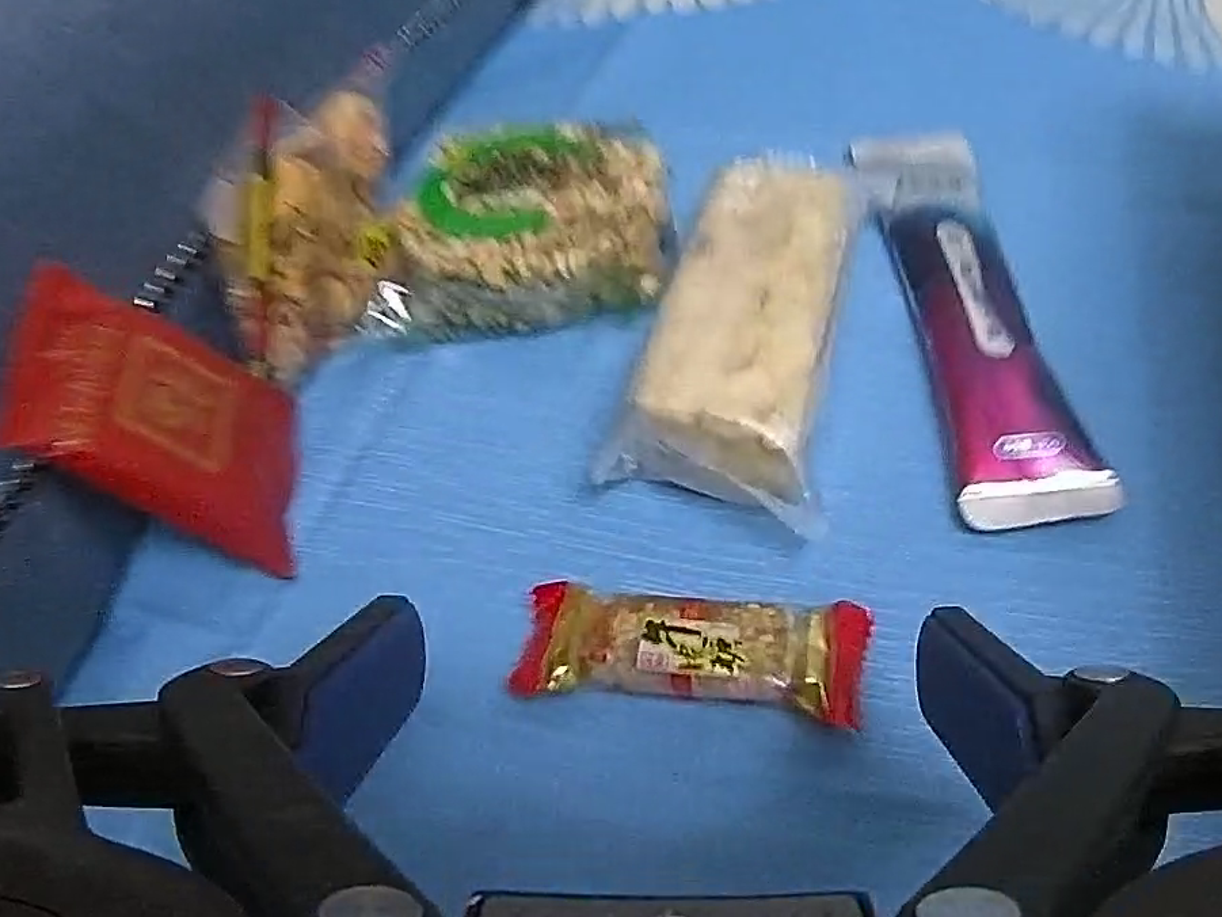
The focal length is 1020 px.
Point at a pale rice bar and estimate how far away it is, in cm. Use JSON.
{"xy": [743, 341], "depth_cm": 22.9}
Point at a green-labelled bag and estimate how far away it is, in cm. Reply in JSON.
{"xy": [533, 232], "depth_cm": 27.2}
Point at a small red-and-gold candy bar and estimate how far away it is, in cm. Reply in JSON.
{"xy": [692, 655], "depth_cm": 19.2}
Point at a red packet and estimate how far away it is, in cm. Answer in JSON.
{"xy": [147, 415], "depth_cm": 20.3}
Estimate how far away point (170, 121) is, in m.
0.242
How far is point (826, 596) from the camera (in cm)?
21.0
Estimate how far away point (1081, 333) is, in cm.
26.3
